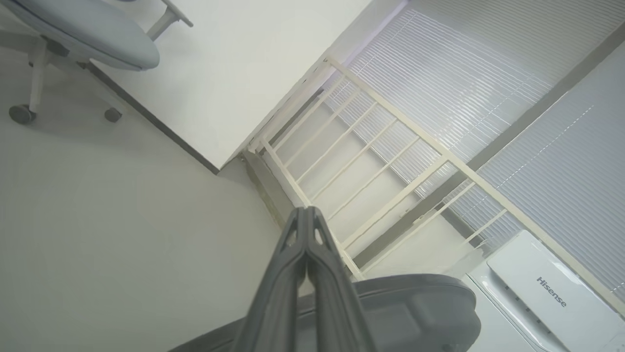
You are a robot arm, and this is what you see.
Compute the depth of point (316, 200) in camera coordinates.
1.43 m

